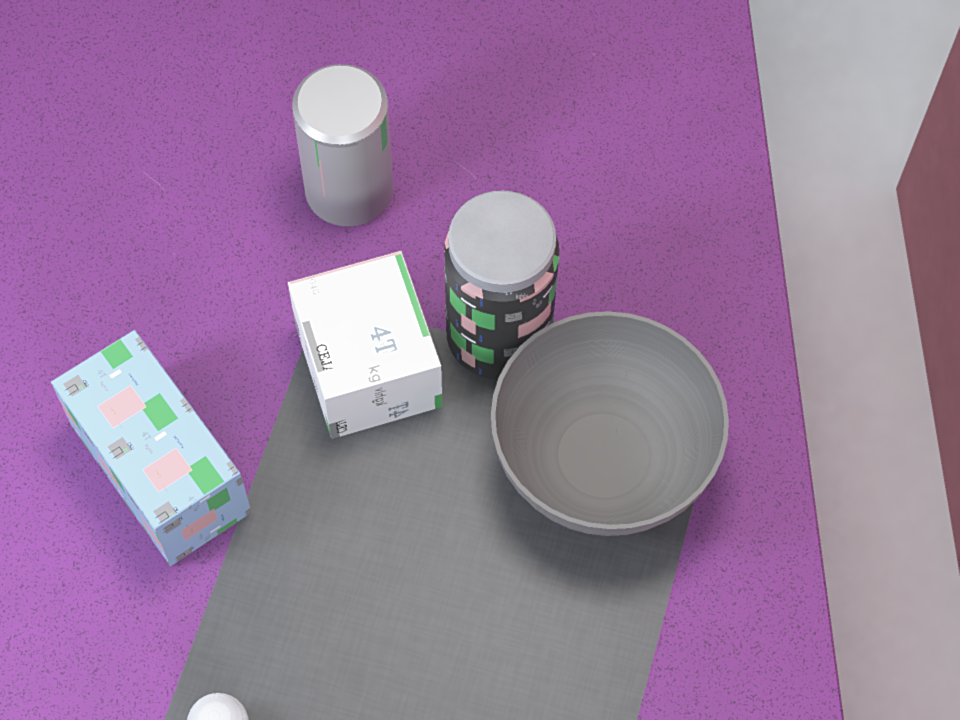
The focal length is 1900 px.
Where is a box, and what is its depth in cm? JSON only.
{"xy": [366, 344], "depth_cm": 129.1}
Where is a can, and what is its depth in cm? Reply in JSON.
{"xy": [344, 144], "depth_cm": 130.4}
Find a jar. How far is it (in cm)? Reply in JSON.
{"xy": [498, 278], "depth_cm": 122.5}
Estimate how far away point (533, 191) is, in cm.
142.4
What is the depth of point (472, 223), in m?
1.243
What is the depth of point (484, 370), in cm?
134.0
